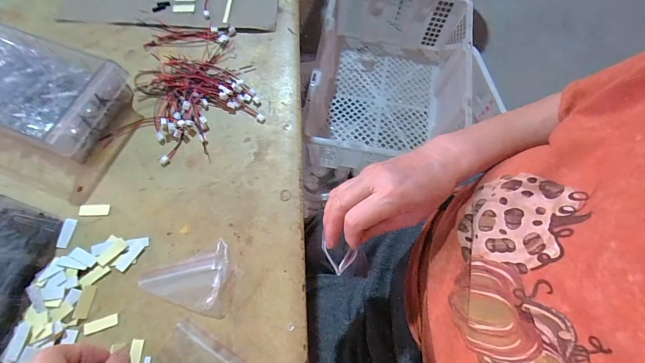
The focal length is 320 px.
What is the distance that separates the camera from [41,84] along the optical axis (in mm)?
342

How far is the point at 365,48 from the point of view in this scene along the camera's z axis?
92.4 centimetres

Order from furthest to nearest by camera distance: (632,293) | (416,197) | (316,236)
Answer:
(316,236) → (416,197) → (632,293)

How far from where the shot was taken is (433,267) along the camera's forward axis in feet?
1.057

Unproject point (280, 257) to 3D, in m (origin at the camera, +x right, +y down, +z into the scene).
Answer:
(-0.040, 0.073, 0.307)

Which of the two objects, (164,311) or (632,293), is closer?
(632,293)

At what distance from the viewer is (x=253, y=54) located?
1.293 feet

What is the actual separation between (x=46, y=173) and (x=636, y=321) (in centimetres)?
48.6

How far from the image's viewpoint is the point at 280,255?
12.10 inches

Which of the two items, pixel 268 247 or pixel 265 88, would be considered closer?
pixel 268 247

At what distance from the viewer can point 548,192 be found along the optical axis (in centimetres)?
25.1

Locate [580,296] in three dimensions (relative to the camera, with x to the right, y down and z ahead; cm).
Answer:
(15.5, 6.9, 19.1)

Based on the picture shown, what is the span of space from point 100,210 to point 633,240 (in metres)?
0.418

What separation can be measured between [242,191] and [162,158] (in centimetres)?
9.2

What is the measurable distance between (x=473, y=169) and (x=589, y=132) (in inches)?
3.49

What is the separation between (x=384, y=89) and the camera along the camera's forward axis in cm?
86.7

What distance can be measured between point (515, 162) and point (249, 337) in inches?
11.62

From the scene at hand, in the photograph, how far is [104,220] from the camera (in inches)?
12.34

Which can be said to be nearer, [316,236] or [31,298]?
[31,298]

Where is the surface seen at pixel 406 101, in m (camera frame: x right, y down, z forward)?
(0.228, -0.215, 0.859)

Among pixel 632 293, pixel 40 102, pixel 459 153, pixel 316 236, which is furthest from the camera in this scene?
pixel 316 236

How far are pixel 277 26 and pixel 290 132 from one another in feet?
0.511

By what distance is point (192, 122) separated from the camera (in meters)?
0.347
